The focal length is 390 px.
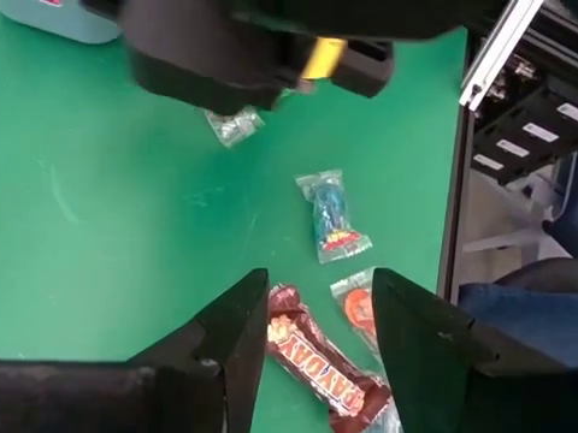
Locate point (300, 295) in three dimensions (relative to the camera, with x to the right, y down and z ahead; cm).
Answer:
(0.7, 5.4, 26.5)

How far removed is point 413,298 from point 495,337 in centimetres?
2.0

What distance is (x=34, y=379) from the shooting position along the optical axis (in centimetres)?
3.5

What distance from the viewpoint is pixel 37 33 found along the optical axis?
0.880ft

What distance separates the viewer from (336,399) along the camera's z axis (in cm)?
22.8

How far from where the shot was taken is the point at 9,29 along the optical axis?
0.862 feet

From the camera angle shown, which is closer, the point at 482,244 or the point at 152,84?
the point at 152,84

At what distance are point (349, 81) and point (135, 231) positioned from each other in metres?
0.157

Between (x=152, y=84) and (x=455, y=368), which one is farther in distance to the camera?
(x=152, y=84)

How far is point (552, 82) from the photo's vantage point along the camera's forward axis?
448mm

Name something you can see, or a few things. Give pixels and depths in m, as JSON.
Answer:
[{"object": "brown-wrapped bar", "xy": [320, 363], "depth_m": 0.234}]

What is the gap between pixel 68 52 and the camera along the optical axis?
271mm

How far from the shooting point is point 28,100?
0.821 feet

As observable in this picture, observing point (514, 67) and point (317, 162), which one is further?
point (514, 67)

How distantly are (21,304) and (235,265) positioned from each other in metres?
0.125

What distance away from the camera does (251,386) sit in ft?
0.258

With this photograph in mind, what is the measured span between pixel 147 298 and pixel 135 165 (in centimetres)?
9.0

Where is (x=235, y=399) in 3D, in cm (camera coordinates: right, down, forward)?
(-0.9, 3.2, 6.7)
